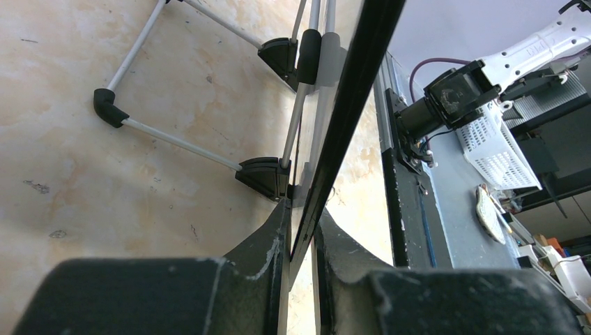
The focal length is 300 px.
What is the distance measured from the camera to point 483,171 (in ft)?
2.859

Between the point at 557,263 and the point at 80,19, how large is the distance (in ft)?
3.817

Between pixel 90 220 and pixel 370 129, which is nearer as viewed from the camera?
pixel 90 220

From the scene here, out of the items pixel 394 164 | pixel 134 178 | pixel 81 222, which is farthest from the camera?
pixel 394 164

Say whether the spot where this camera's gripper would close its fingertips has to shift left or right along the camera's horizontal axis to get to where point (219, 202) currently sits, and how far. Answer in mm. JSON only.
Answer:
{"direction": "left", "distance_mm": 57}

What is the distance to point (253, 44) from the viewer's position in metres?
0.339

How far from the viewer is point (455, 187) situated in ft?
2.095

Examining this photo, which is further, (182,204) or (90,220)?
(182,204)

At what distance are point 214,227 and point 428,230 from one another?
34.0 centimetres

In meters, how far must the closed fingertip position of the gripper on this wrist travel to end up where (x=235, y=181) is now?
0.097

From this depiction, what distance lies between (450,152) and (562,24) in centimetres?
34.7

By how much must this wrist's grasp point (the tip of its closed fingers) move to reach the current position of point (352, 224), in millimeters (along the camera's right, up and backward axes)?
(54, -40, -168)

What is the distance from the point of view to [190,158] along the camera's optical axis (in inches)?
8.37

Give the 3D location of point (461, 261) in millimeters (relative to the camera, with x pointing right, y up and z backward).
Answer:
(254, -148, -473)

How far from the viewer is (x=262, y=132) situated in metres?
0.280

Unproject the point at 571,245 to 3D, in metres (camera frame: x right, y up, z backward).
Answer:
(3.307, -0.948, -3.628)

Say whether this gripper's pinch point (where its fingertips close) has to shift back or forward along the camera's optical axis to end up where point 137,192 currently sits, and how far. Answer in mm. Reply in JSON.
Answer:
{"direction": "forward", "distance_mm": 26}

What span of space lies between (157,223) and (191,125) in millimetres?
81

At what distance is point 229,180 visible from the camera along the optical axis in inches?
9.01

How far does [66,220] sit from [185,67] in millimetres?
150

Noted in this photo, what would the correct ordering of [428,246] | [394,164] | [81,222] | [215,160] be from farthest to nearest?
[394,164] → [428,246] → [215,160] → [81,222]

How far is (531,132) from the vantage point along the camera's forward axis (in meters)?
4.793

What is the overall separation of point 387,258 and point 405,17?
0.611 metres

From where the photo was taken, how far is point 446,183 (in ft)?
1.998

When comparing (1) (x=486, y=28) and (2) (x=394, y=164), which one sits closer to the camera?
(2) (x=394, y=164)

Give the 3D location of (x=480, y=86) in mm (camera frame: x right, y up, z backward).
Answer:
(276, 123, -457)

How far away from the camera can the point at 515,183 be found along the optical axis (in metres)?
0.887
